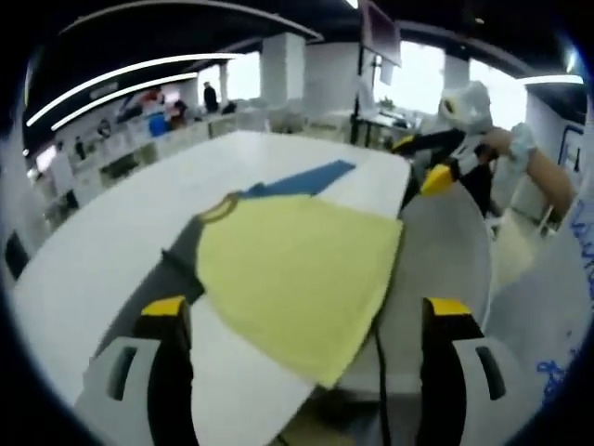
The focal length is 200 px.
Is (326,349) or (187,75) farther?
(187,75)

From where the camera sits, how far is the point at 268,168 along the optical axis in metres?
0.681

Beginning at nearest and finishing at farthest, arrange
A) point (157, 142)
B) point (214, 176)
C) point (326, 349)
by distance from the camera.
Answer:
point (326, 349)
point (214, 176)
point (157, 142)

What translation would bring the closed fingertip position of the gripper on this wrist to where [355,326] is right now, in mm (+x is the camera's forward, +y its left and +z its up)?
(111, -72, -97)

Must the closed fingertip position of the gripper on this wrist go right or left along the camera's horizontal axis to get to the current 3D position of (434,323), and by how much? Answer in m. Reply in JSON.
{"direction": "right", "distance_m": 0.065}

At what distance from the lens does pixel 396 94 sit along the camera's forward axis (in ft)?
10.635

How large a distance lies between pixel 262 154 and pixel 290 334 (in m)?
0.747

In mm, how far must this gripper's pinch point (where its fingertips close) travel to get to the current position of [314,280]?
189

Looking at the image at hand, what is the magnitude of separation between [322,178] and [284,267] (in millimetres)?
360

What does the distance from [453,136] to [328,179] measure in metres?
0.410

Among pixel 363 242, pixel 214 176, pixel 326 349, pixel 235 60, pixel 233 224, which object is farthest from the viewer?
pixel 235 60

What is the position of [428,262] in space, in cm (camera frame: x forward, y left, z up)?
(32.4, -23.9, -8.6)

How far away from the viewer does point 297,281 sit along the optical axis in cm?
30.3

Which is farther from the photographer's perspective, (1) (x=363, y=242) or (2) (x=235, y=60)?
(2) (x=235, y=60)

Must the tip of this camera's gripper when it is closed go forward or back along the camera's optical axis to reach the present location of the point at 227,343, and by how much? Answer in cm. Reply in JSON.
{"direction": "forward", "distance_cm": 8.8}

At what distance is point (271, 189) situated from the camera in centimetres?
55.0

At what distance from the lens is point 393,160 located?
31.47 inches

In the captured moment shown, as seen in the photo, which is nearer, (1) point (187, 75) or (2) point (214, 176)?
(2) point (214, 176)

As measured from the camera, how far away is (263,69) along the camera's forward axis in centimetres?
366.2

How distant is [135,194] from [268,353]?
751 millimetres

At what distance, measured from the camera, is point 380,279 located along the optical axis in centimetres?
30.3

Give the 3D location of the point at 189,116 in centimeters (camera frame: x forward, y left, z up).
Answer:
(227.8, 170.3, 150.0)

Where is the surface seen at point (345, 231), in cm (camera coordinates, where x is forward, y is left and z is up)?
(40.3, -8.4, -2.8)

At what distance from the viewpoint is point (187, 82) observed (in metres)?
4.267

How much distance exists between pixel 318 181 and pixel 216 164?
442mm

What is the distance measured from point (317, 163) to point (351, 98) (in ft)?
14.086

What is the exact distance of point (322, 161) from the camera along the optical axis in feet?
2.439
